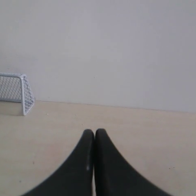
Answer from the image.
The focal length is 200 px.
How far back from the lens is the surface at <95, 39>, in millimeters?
601 mm
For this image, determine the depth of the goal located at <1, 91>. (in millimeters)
675 mm
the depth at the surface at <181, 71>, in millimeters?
636 mm
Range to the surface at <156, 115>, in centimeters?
68.2 cm
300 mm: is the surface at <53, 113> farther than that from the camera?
yes
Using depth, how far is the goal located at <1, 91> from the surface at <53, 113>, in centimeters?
20.1 cm
